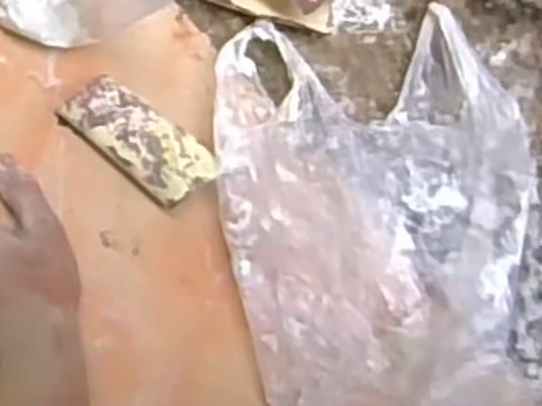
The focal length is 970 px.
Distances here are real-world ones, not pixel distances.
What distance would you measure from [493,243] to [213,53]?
0.218m

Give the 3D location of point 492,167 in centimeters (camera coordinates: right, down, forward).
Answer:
(14.1, -2.4, 65.1)

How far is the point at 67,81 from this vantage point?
2.100 feet

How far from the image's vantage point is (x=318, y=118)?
2.003 ft

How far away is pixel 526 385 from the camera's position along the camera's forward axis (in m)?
0.675

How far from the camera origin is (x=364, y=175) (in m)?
0.640

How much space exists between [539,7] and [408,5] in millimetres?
86

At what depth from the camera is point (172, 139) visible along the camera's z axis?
62.1 cm

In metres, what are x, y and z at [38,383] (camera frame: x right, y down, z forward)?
(-0.130, 0.101, 0.540)

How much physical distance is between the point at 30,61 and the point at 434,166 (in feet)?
0.912

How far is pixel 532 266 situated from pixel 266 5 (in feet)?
0.807

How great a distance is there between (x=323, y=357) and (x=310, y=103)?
0.529ft

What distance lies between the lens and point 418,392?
0.655m

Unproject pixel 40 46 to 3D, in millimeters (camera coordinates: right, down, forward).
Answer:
(-155, -105, 633)

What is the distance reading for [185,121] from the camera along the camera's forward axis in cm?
64.7

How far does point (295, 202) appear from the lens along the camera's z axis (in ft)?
1.994

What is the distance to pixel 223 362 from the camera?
65.4cm

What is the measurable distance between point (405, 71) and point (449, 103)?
0.037 m
